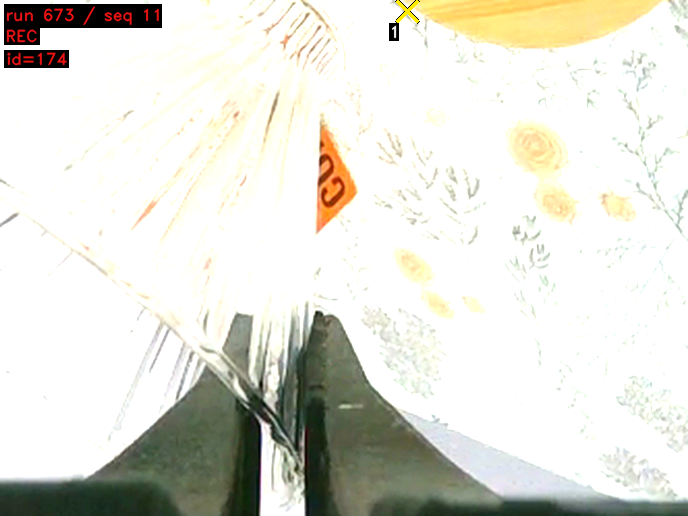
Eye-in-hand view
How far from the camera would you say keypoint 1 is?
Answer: approximately 17.9 in
